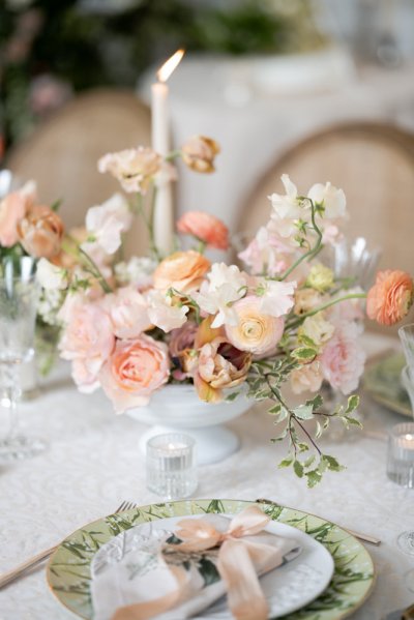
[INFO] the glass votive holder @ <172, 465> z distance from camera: 1.72 m.
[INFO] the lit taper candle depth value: 1.95 m.
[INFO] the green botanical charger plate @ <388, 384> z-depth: 2.01 m.
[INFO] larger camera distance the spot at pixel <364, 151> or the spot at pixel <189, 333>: The spot at pixel <364, 151>.
